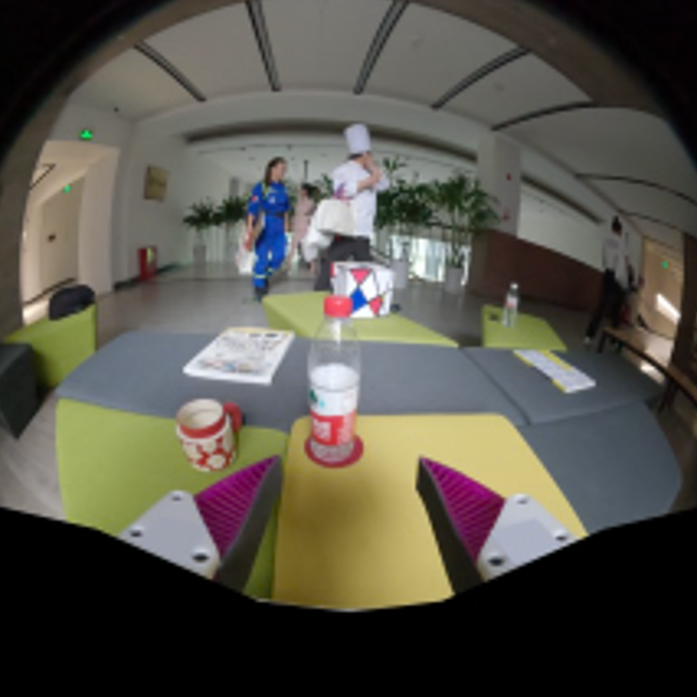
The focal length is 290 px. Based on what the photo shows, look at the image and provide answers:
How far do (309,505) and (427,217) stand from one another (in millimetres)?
4223

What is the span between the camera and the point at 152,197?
3.734 meters

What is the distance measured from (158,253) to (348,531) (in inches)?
237.05

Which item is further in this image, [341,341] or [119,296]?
[119,296]

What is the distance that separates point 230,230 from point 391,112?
4528 mm

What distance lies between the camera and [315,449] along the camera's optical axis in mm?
380

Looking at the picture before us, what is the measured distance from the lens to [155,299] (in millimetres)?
2981

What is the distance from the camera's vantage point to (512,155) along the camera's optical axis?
11.129 ft

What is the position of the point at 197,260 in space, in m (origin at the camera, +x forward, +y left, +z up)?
(5.621, 3.406, 2.010)

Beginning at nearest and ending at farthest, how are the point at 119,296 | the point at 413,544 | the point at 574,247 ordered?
the point at 413,544 → the point at 119,296 → the point at 574,247

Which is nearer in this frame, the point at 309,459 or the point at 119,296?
the point at 309,459

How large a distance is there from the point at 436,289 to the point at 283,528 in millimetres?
4847

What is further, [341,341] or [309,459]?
[309,459]

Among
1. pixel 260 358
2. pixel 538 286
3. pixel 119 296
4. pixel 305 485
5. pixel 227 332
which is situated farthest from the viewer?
pixel 538 286

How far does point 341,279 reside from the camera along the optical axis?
3.760 ft

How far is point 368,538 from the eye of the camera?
0.909 ft

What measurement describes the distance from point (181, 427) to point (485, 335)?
1.194 meters

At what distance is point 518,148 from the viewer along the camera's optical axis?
3.327 metres

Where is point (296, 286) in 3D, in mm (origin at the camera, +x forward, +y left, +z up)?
(3820, 717, 853)

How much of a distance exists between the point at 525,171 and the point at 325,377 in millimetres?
6945

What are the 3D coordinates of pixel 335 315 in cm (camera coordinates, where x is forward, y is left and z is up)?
(31.2, 1.4, 3.6)

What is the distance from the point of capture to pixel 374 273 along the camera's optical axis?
1.123 metres

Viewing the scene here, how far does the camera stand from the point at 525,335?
1.243m
